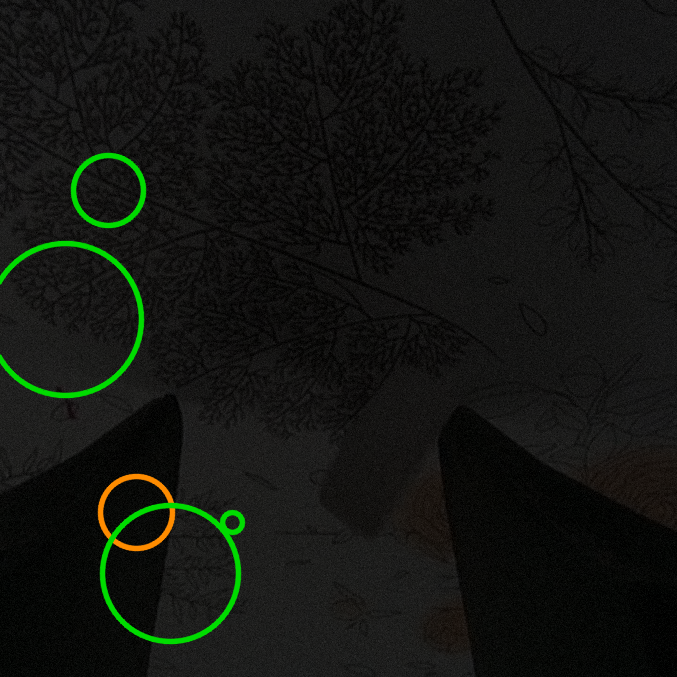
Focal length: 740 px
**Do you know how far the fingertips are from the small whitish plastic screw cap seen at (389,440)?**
0.020 m

